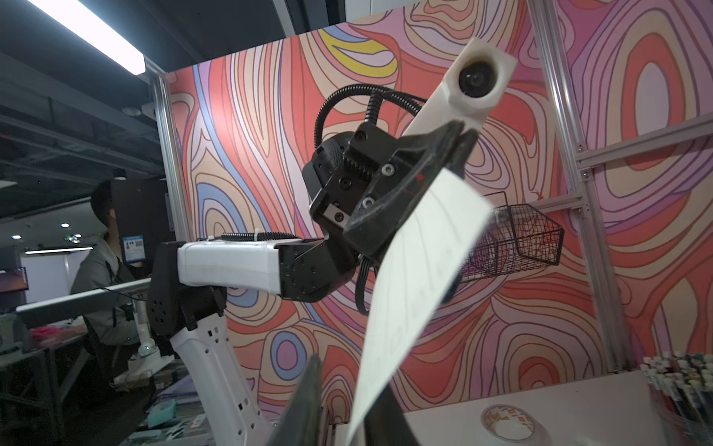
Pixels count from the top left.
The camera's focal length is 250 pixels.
distance from camera to the point at (175, 83): 70.9 cm
the point at (634, 84) vs the point at (401, 156) closest: the point at (401, 156)
real distance the point at (634, 306) to the point at (198, 133): 115.3 cm
viewer distance to the point at (634, 306): 56.5 cm
depth reading for the point at (198, 133): 70.1 cm
